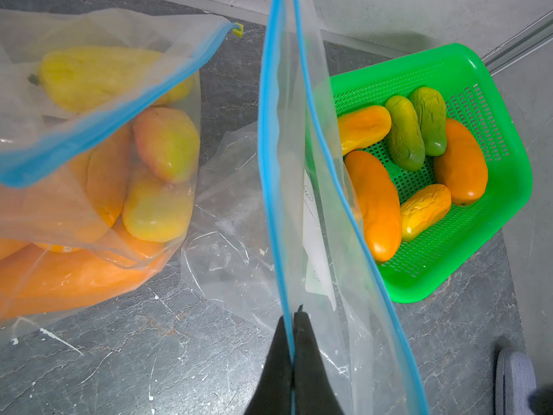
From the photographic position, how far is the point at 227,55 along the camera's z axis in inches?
13.38

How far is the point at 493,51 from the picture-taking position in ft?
1.564

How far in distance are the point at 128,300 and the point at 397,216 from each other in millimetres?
335

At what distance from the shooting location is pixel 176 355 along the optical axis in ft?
0.905

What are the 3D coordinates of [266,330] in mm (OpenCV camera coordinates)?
(-10, 142, 295)

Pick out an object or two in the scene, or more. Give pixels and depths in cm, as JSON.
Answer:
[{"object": "bench", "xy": [177, 359], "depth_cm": 27.6}]

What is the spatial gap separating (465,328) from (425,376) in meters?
0.115

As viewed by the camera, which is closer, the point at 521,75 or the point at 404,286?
the point at 404,286

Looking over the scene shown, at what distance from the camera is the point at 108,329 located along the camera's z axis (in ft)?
0.865

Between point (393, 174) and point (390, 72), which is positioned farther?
point (393, 174)

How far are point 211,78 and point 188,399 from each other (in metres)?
0.374

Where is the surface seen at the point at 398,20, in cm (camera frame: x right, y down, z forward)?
(22.5, -32.2, 39.8)

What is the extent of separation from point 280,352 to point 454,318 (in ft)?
1.498

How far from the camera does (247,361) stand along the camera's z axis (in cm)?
29.3

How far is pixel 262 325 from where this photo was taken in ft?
0.987

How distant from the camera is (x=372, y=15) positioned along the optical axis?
1.271 feet

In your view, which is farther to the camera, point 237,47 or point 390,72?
point 237,47

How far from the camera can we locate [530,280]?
0.471m
